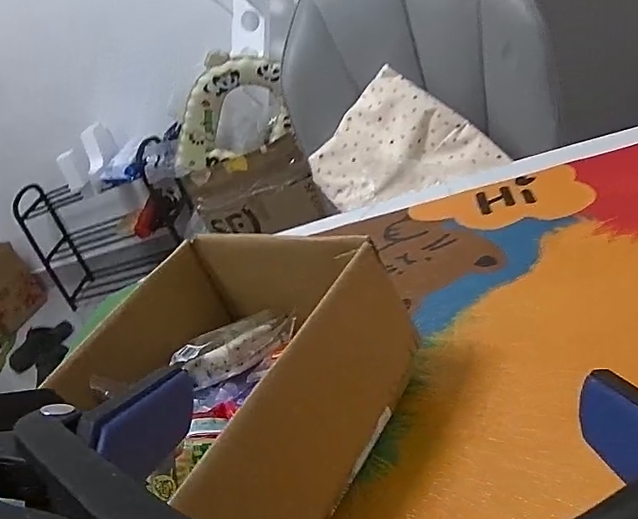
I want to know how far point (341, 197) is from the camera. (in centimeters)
~103.8 centimeters

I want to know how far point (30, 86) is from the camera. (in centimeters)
~207.9 centimeters

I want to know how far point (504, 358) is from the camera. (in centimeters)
~36.8 centimeters

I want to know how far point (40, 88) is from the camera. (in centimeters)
~207.8 centimeters

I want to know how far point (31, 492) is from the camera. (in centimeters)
~8.2 centimeters

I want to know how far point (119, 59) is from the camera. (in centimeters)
~199.2 centimeters

